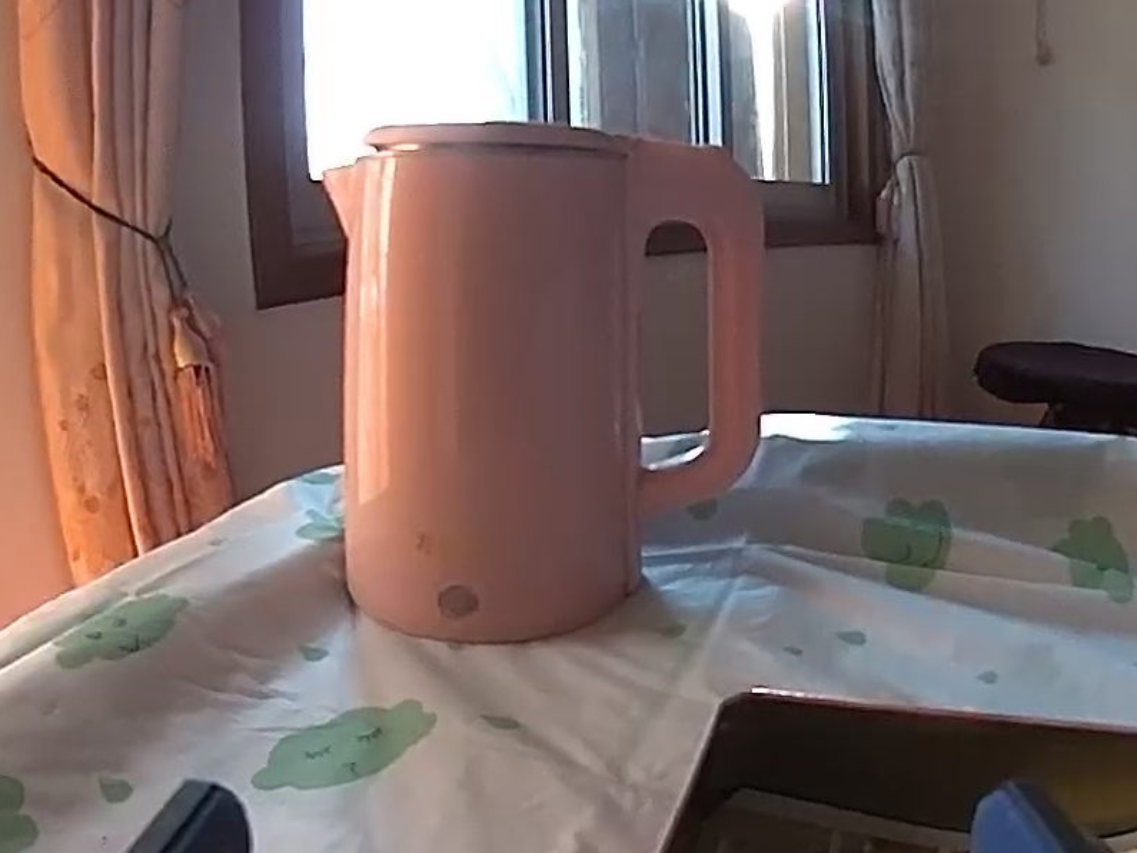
If the robot kept only the left half of the image, would the part of the metal tray near <865, 759> still be visible?
No.
If a hand at the photo's centre retreats from the metal tray near <865, 759>, does it go right or left?
Left.
